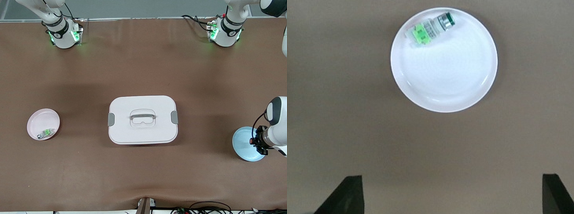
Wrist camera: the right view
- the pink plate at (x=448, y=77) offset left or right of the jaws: Left: 2.9 centimetres.
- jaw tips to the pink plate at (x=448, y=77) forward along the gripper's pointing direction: 38.6 centimetres.
